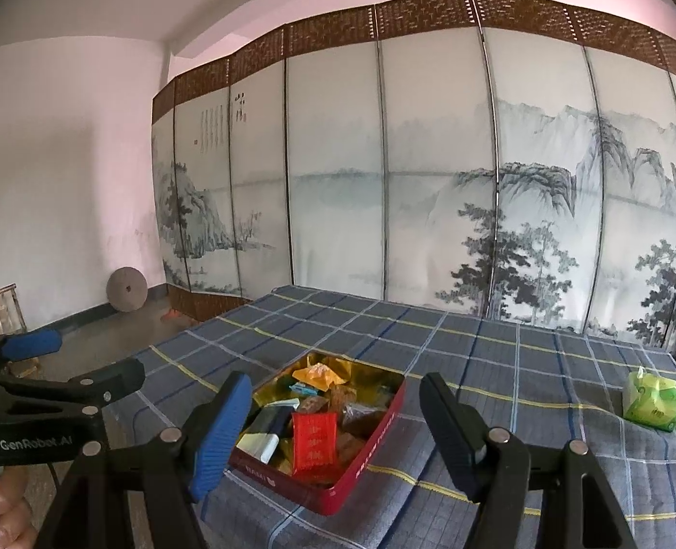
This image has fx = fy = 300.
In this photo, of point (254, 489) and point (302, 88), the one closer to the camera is point (254, 489).
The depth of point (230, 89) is 4.9 ft.
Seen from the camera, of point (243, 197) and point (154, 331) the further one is point (154, 331).
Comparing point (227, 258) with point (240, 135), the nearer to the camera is point (240, 135).
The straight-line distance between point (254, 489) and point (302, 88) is 5.1 ft.
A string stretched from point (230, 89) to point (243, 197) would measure 2.4 ft.
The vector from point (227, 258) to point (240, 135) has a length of 2.6 ft.
